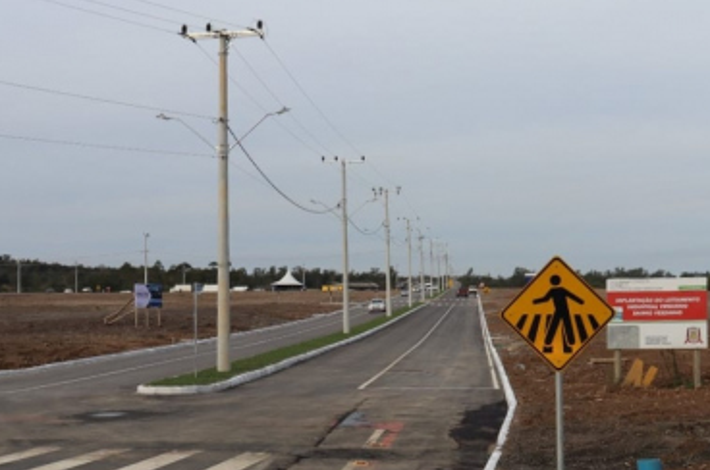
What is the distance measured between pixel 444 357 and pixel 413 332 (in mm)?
23391

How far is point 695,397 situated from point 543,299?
10476 millimetres

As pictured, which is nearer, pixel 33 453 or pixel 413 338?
pixel 33 453

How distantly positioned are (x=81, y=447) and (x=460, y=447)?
5657mm

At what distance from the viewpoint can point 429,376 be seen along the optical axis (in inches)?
1248

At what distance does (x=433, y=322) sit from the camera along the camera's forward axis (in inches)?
3122

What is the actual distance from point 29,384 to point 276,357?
1050 centimetres

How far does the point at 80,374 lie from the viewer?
33.7 meters

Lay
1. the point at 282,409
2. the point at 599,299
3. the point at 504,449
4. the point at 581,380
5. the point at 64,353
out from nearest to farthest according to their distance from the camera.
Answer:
the point at 599,299 → the point at 504,449 → the point at 282,409 → the point at 581,380 → the point at 64,353

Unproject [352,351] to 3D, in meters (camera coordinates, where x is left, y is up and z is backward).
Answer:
(0.09, -4.80, -45.46)

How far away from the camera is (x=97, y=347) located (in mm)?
48662

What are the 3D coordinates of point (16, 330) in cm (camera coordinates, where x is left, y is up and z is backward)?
(1965, -558, -6601)

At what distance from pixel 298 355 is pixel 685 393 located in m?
20.6

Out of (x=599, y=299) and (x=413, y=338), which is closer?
(x=599, y=299)

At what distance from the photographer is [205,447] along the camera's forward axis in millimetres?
16776

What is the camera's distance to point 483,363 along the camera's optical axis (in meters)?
37.3

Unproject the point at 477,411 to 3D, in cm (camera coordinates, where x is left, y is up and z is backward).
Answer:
(-247, -355, -2211)

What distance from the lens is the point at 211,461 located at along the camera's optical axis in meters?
15.3

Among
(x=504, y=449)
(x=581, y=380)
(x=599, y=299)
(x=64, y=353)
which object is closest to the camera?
(x=599, y=299)

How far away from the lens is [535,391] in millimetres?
25584

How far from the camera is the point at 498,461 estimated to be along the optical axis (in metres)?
14.8

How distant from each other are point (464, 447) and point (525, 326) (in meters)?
5.56

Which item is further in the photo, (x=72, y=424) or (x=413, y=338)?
(x=413, y=338)
